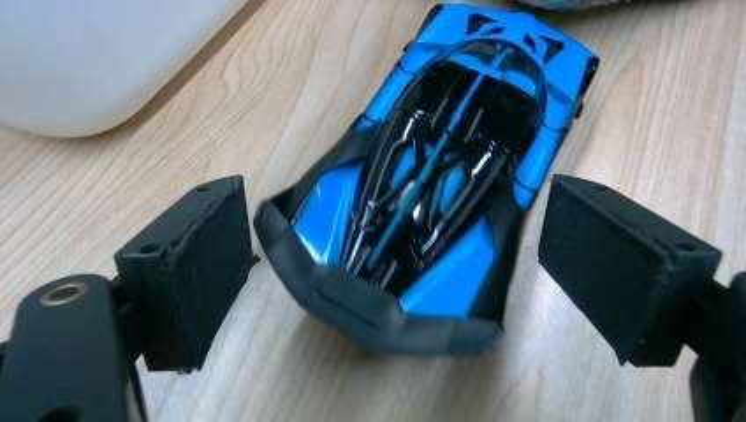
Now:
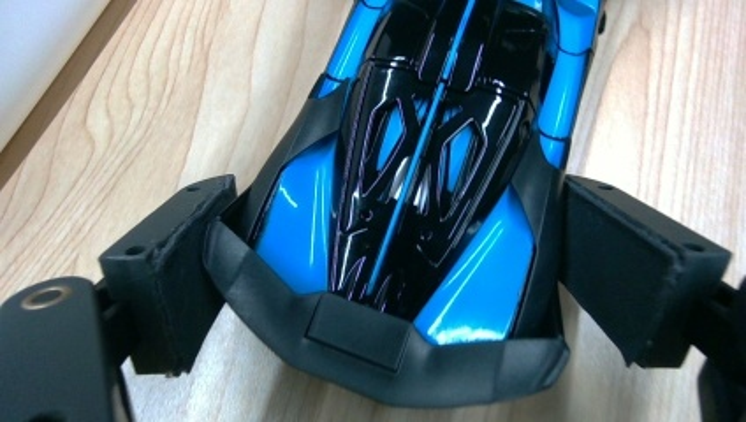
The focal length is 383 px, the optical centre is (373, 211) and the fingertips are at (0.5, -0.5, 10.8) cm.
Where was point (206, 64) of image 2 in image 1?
[314, 48]
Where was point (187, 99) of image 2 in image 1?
[297, 71]
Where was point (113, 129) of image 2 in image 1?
[242, 81]
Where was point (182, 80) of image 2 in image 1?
[295, 56]
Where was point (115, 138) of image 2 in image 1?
[243, 87]
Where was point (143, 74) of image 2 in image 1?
[267, 49]
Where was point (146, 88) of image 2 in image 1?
[269, 58]
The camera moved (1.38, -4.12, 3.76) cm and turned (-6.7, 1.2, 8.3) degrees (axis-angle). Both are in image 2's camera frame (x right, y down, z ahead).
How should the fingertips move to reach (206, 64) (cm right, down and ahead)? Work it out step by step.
In image 1: (314, 48)
Lens distortion: small
With the camera's turn undone = (314, 48) rotated by (6.7, -1.2, -8.3) degrees = (274, 3)
Disparity in x = 274 - 206 = 68 px
Pixels from centre = 274 - 373 = -99 px
Depth = (focal length × move right - pixels from centre × move ahead) / disparity = (383 × 1.38 - (-99) × 3.76) / 68 = (528.54 - (-372.24)) / 68 = 900.78 / 68 = 13.2 cm
Right of the camera = (x - centre x) × depth / focal length = (206 - 373) × 13.2 / 383 = -5.8 cm
Down from the camera = (y - centre y) × depth / focal length = (64 - 211) × 13.2 / 383 = -5.1 cm
From the fingertips = (right, down, depth) - fingertips = (-5.8, -5.1, 13.2) - (0.5, -0.5, 10.8) = (-6.3, -4.6, 2.4) cm
Between the fingers? no
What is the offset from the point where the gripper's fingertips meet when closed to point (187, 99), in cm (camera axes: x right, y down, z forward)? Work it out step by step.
In image 1: (297, 71)
Lens distortion: small
With the camera's turn undone = (297, 71) rotated by (6.7, -1.2, -8.3) degrees = (261, 31)
Disparity in x = 261 - 187 = 74 px
Pixels from centre = 261 - 373 = -112 px
Depth = (focal length × move right - pixels from centre × move ahead) / disparity = (383 × 1.38 - (-112) × 3.76) / 74 = (528.54 - (-421.12)) / 74 = 949.66 / 74 = 12.8 cm
Right of the camera = (x - centre x) × depth / focal length = (187 - 373) × 12.8 / 383 = -6.2 cm
Down from the camera = (y - centre y) × depth / focal length = (99 - 211) × 12.8 / 383 = -3.7 cm
From the fingertips = (right, down, depth) - fingertips = (-6.2, -3.7, 12.8) - (0.5, -0.5, 10.8) = (-6.7, -3.2, 2.0) cm
Between the fingers? no
